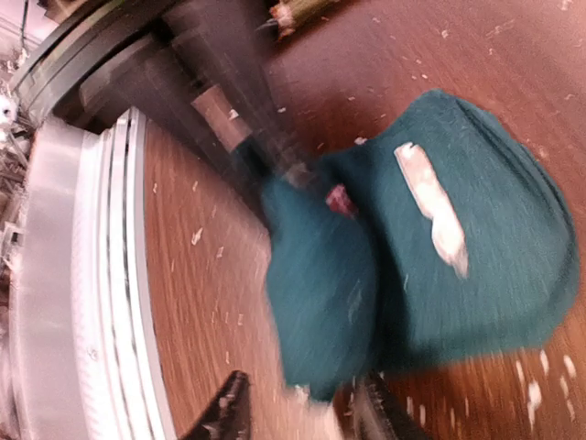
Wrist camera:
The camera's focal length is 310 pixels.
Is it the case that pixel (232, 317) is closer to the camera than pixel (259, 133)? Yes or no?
No.
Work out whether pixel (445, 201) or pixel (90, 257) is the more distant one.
Pixel (90, 257).
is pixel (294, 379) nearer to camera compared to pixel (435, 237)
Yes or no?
Yes.
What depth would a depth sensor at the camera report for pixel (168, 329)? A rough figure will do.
Approximately 17 centimeters.
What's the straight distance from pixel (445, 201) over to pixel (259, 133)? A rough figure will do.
Approximately 7 centimeters.
